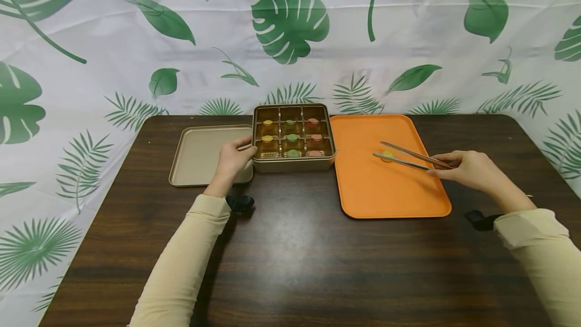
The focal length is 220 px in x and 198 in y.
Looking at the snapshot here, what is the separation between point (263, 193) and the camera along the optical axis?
467 millimetres

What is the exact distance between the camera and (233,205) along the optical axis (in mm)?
385

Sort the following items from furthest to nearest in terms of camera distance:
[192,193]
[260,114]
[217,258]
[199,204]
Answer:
[260,114] → [192,193] → [217,258] → [199,204]

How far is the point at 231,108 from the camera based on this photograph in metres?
0.59

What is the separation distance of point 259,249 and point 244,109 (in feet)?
1.31

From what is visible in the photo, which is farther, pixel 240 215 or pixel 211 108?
pixel 211 108

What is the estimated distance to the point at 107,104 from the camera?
49.4 cm

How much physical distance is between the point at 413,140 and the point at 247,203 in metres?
0.43

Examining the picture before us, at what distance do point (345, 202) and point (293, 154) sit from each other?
167mm

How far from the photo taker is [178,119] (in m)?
0.60

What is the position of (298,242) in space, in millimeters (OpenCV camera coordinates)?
(21, 164, 408)

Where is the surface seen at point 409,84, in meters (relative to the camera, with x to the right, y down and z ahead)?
(0.295, -0.215, 0.527)

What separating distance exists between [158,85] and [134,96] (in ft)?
0.22

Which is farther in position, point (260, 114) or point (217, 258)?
point (260, 114)

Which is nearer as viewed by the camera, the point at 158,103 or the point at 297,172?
the point at 297,172

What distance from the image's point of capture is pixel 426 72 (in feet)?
1.64

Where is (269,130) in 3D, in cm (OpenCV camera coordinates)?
(-4.7, -9.9, 56.5)

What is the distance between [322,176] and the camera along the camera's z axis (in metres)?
0.49

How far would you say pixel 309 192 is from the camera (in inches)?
18.55

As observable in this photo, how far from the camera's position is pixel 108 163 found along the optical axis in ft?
1.72

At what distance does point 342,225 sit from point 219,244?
0.24 m

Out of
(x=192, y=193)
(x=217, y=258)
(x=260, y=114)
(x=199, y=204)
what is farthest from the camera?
(x=260, y=114)

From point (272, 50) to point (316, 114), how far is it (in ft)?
0.65
